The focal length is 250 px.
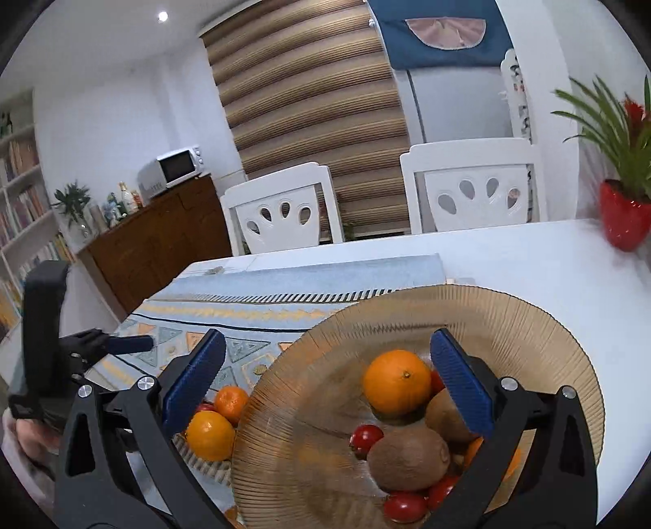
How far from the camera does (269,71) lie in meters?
1.364

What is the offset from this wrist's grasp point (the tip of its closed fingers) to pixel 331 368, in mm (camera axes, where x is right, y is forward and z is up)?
(5, 100, -69)

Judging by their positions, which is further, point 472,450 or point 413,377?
point 413,377

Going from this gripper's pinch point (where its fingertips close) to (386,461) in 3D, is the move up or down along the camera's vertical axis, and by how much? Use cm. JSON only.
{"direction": "down", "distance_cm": 10.0}

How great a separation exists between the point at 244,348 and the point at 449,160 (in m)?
0.549

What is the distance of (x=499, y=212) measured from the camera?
1.585ft

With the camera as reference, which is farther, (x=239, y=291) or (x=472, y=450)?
(x=239, y=291)

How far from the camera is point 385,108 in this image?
1.361 meters

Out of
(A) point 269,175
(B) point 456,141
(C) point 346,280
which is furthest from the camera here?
(A) point 269,175

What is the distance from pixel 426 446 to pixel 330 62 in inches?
71.75

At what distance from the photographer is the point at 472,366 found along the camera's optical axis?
7.3cm

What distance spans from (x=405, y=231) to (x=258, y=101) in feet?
4.718

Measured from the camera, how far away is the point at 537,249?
330 mm

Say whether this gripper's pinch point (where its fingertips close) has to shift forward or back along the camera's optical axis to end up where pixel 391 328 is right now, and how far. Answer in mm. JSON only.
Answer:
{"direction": "forward", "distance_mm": 109}

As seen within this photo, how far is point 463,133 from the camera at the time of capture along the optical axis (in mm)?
789

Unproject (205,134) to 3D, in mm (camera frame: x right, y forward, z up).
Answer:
(-981, 1696, 1026)

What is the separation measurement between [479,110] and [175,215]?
1.771 m

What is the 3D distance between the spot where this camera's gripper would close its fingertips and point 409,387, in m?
0.100

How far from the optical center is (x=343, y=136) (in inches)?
60.41

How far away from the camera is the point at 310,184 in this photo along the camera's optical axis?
66.7 centimetres

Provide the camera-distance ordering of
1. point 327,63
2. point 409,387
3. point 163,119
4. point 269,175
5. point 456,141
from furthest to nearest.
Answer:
1. point 163,119
2. point 327,63
3. point 269,175
4. point 456,141
5. point 409,387

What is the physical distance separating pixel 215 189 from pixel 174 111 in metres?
0.837

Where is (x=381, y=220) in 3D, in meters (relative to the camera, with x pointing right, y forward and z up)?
(0.403, 1.778, 0.289)

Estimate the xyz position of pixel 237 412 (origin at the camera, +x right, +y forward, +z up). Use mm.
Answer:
(-91, 216, -158)

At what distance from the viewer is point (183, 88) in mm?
1483

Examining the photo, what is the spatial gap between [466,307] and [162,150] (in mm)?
2269

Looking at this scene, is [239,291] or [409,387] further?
[239,291]
